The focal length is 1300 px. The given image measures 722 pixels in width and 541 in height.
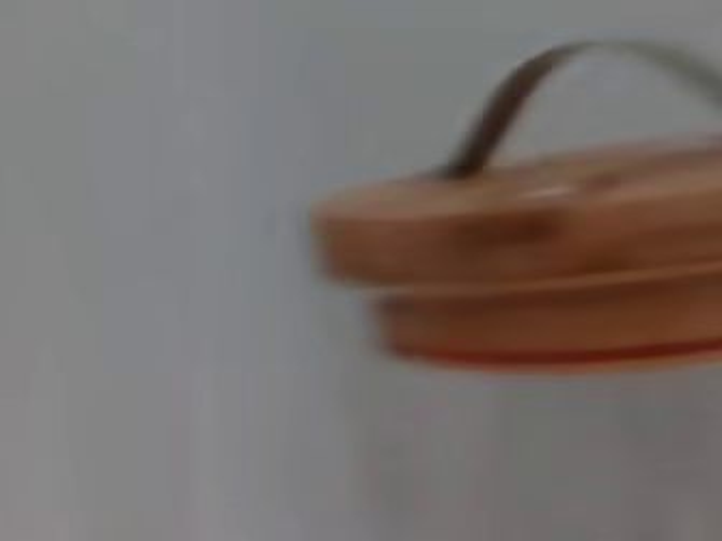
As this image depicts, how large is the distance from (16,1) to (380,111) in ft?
0.719

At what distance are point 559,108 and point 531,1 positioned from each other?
1.63 inches

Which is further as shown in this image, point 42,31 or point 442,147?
point 42,31

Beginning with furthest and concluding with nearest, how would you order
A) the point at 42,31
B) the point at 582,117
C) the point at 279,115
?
the point at 42,31 → the point at 279,115 → the point at 582,117

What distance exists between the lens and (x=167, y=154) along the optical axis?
60.7 centimetres

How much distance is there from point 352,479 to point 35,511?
0.736ft

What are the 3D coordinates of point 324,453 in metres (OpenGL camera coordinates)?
(-0.016, -0.082, -0.593)

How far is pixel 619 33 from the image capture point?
1.502 ft

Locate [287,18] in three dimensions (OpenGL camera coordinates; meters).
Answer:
(-0.031, 0.106, -0.546)

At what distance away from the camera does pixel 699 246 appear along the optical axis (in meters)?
0.228

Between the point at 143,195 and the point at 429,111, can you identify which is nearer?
the point at 429,111

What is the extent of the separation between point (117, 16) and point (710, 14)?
0.943 ft

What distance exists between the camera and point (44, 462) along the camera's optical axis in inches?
28.07

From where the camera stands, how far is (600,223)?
9.18 inches

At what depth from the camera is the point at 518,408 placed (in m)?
0.520

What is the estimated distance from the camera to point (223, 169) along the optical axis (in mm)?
588

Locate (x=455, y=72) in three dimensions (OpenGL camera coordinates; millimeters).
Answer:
(37, 77, -503)

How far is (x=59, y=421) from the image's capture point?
698mm

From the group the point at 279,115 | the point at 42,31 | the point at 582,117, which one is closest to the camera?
the point at 582,117

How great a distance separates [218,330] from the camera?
2.017 feet

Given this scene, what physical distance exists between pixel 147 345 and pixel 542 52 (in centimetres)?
26.7

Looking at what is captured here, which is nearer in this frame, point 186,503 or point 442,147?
point 442,147

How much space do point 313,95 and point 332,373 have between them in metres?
0.123
